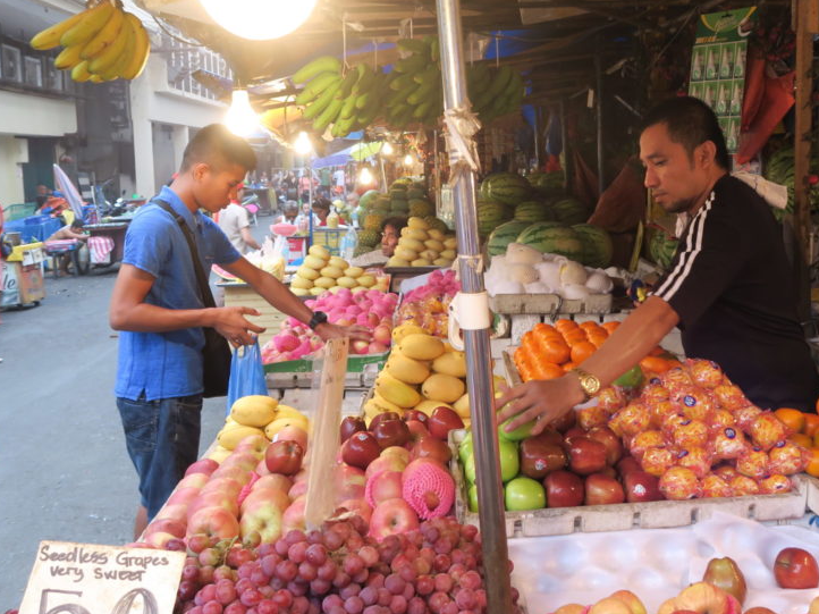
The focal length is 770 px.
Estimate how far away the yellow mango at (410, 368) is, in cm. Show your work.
Edges: (386, 362), (429, 376)
Real size: about 18.8 cm
Apparent size = sqrt((429 - 386)^2 + (376 - 362)^2) = 45 px
Distance from the camera = focal length * real size / apparent size = 770 * 18.8 / 45 = 321.7 cm
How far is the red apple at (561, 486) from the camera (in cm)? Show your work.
Edges: (544, 488), (584, 488)
Real size: about 10.9 cm
Apparent size = 584 - 544 = 40 px
Distance from the camera = focal length * real size / apparent size = 770 * 10.9 / 40 = 209.8 cm
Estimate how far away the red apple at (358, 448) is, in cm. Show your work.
Edges: (340, 450), (382, 450)
Real size: about 13.1 cm
Apparent size = 382 - 340 = 42 px
Distance from the camera = focal length * real size / apparent size = 770 * 13.1 / 42 = 240.2 cm
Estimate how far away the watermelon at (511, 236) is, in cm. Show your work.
Edges: (488, 256), (523, 221)
Real size: about 38.9 cm
Apparent size = sqrt((523 - 488)^2 + (256 - 221)^2) = 49 px
Distance from the camera = focal length * real size / apparent size = 770 * 38.9 / 49 = 611.3 cm
